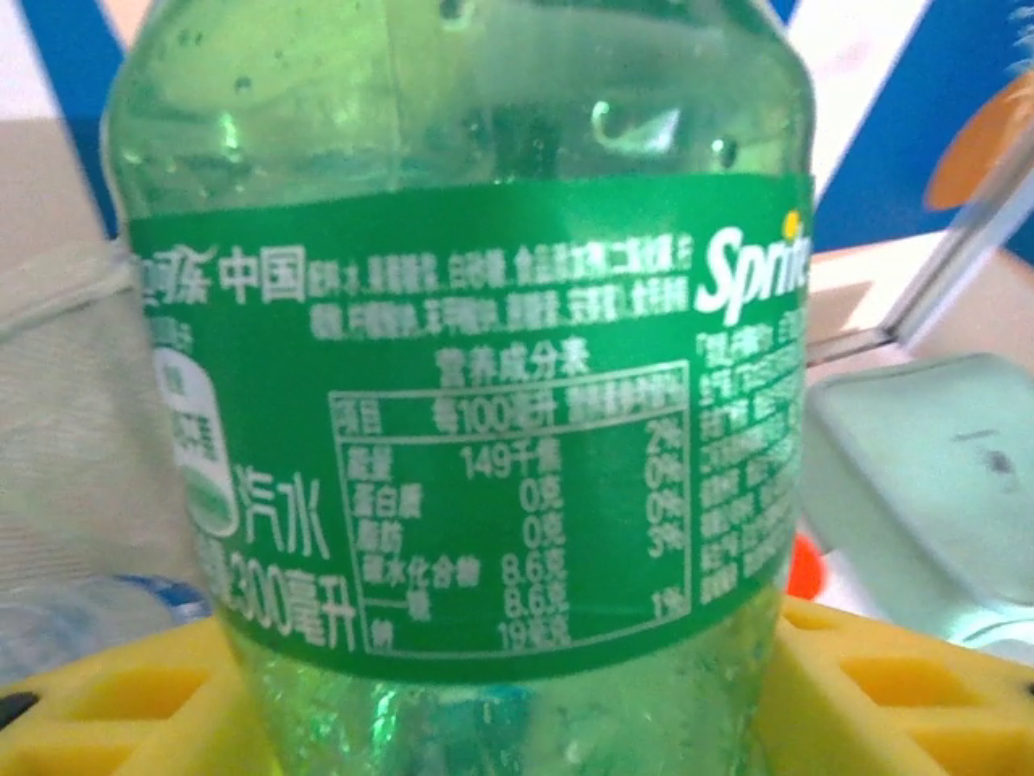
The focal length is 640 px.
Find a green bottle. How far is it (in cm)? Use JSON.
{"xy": [475, 251], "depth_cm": 4.8}
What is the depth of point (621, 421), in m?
0.05
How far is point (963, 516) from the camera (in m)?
0.48
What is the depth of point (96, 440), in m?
0.25
